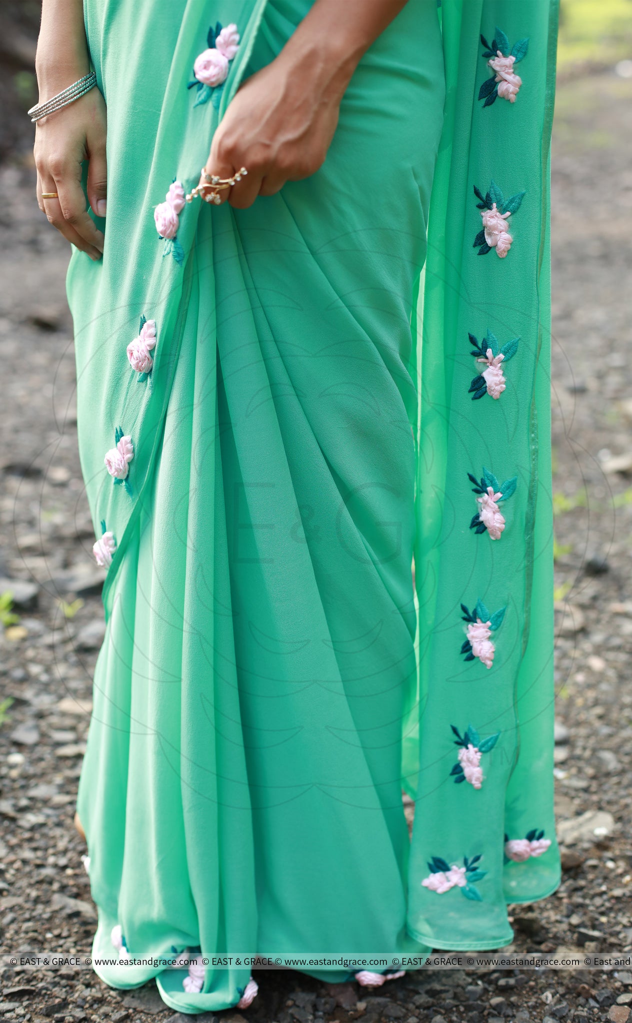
Query: 2 m — is pixel (387, 53) closer than that to the camera? (Y/N)
Result: Y.
Query: Guess how far pixel (340, 216) is from the lens. Report lengths in m.
Result: 1.047
Query: What is the distance between the camera and the silver bangle located at (64, 97)? Report lengths in m.
Result: 1.092
Query: Measured from the camera, is the gold ring located at (214, 186) farther than pixel (150, 793)? (Y/N)
Result: N.
Query: Distance of pixel (228, 730) from camera < 0.9 m? (Y/N)
Result: N.
Query: Distance, the gold ring located at (214, 186) to the silver bangle located at (64, 97)? Report lengths in m.
Result: 0.197
